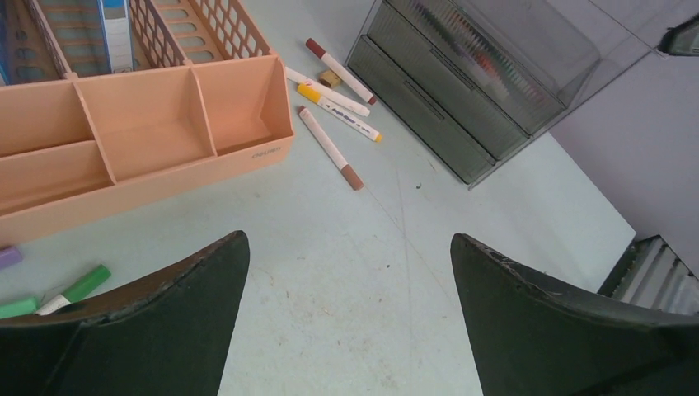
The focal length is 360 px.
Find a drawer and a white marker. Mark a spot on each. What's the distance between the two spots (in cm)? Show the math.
Drawer: at (411, 103), depth ≈ 46.9 cm
White marker: at (314, 96), depth ≈ 44.3 cm
Gap across the image ≈ 12.6 cm
Depth gap = 46.9 - 44.3 = 2.6 cm
Straight-line distance = sqrt(gap across the image^2 + depth gap^2) = sqrt(12.6^2 + 2.6^2) = 12.9 cm
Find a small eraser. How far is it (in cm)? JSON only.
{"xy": [11, 256], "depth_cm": 24.6}
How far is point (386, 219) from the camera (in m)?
0.405
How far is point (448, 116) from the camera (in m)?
0.448
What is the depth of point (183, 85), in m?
0.294
